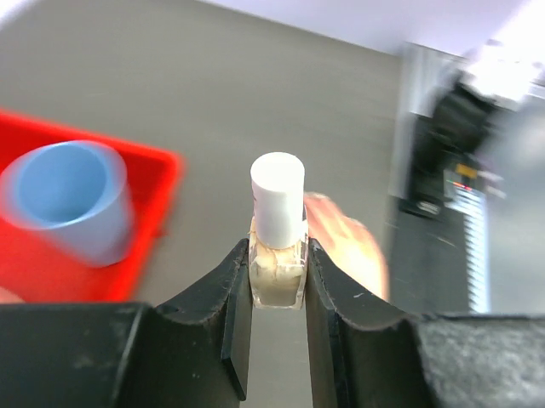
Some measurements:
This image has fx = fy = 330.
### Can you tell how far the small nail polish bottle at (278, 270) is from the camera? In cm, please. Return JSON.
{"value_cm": 11.3}

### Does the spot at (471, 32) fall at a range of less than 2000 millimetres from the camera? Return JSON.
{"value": true}

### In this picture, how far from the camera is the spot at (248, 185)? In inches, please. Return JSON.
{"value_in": 18.1}

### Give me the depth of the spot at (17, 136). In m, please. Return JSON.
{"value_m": 0.382}

